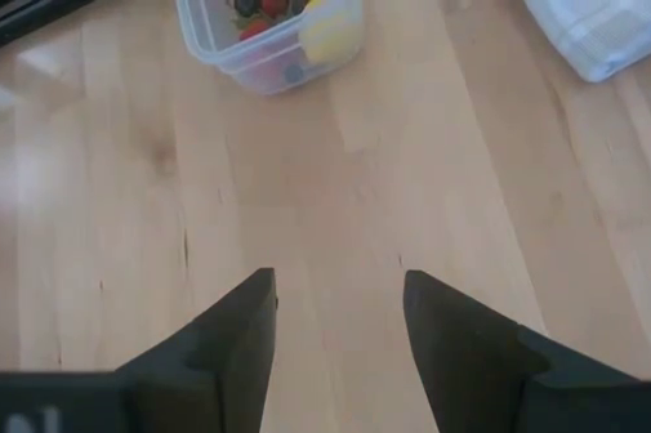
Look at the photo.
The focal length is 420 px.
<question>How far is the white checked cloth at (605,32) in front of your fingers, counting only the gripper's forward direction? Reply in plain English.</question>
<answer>Depth-wise, along the approach, the white checked cloth at (605,32) lies in front of the fingers by 171 millimeters.</answer>
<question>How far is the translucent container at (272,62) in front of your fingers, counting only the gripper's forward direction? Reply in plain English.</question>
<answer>Depth-wise, along the approach, the translucent container at (272,62) lies in front of the fingers by 211 millimeters.</answer>
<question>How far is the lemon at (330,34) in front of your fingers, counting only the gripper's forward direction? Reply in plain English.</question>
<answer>Depth-wise, along the approach, the lemon at (330,34) lies in front of the fingers by 204 millimeters.</answer>
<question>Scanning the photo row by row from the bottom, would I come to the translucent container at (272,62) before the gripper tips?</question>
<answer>No.</answer>
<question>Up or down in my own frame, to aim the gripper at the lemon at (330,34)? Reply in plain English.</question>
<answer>For pointing at the lemon at (330,34), the required vertical shift in the tool frame is up.</answer>
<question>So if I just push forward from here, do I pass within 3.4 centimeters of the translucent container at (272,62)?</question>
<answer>no</answer>
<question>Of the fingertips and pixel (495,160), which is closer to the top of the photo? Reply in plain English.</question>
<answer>Pixel (495,160) is nearer the top of the photo than the fingertips.</answer>
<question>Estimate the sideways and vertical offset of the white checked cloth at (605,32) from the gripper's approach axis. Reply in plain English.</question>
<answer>To line the gripper up with the white checked cloth at (605,32) in its own frame, it should move 166 millimeters right and 78 millimeters up.</answer>
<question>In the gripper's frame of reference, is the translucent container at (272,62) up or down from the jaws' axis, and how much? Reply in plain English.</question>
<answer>For the arm to point straight at the translucent container at (272,62), its up/down shift in the end effector's frame is 62 millimeters up.</answer>
